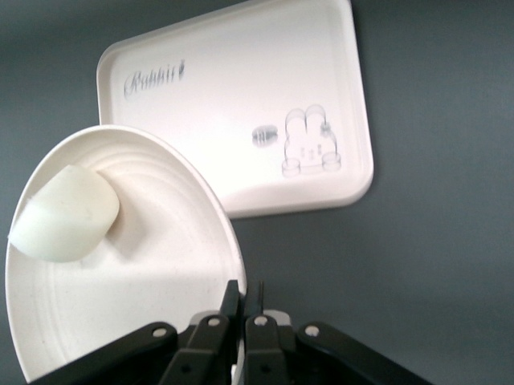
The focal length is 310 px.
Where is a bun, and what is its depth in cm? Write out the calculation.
Pixel: (65, 213)
Endpoints: (35, 257), (100, 176)
Size in the image = sqrt((100 - 35)^2 + (257 - 176)^2) = 104 px
Physical size ≈ 5.9 cm
Distance = focal length * physical size / size in the image = 310 * 5.9 / 104 = 17.6 cm
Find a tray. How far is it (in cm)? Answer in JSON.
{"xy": [242, 105], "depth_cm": 33.6}
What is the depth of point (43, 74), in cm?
42.3
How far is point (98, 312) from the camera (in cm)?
21.0
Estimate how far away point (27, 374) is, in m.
0.202
